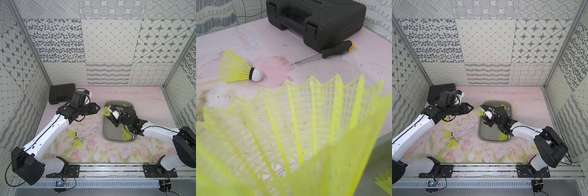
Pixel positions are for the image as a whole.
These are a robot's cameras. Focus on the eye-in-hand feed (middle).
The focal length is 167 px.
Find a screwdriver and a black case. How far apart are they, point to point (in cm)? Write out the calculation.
Screwdriver: at (329, 52), depth ≈ 41.3 cm
Black case: at (316, 16), depth ≈ 41.5 cm
Gap in the image plane ≈ 9.1 cm
Depth gap = 41.5 - 41.3 = 0.2 cm
Distance = √(gap in the image plane² + depth gap²) = √(9.1² + 0.2²) = 9.1 cm
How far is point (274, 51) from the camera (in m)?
0.436
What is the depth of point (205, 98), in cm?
33.8
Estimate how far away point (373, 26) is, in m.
0.532
